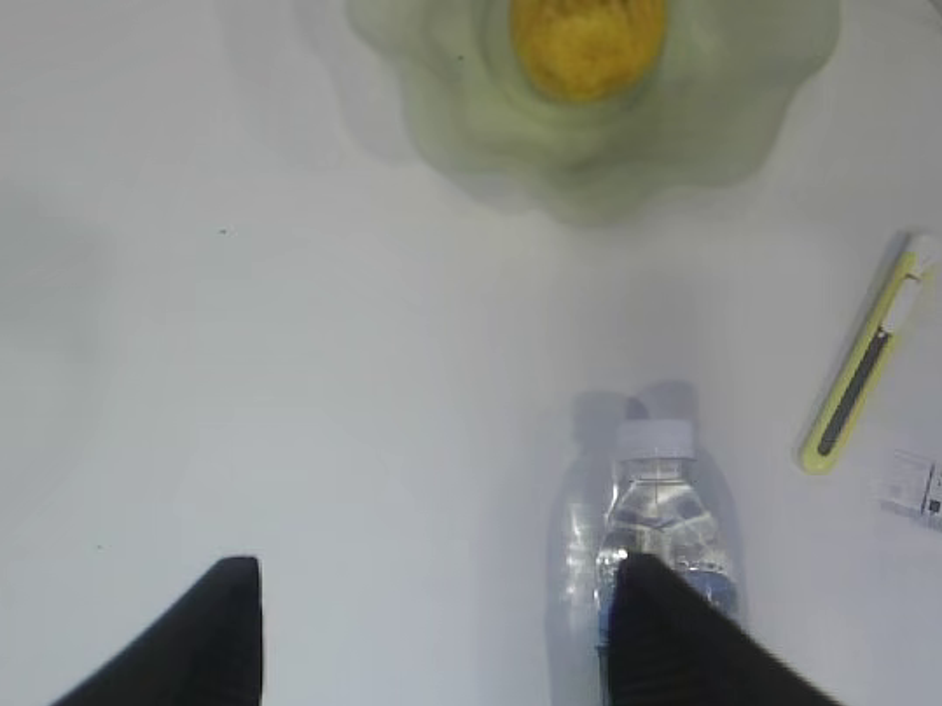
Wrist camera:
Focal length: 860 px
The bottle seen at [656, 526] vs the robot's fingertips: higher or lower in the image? Higher
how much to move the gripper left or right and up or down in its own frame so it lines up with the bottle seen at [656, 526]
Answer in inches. Right: 3.9 inches / down: 4.5 inches
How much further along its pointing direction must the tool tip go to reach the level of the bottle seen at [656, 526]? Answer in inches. 9.0 inches
